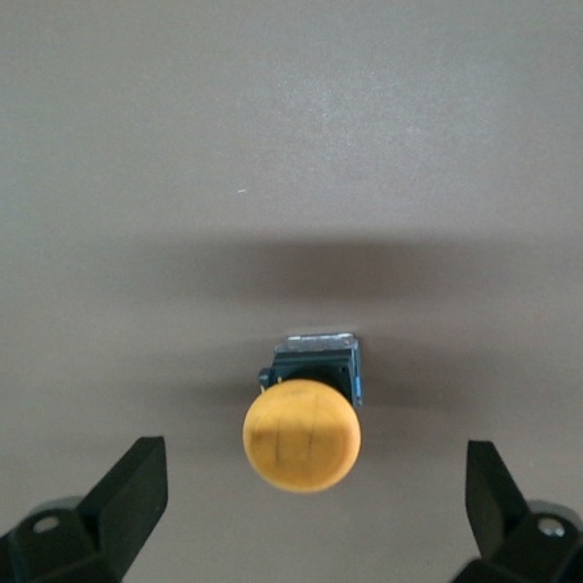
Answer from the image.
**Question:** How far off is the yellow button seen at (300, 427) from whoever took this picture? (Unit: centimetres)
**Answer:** roughly 16.3 centimetres

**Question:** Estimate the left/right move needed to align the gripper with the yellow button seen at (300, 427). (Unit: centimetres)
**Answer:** 0.6 centimetres to the left

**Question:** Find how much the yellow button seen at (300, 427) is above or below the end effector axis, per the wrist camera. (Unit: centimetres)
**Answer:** 0.9 centimetres up

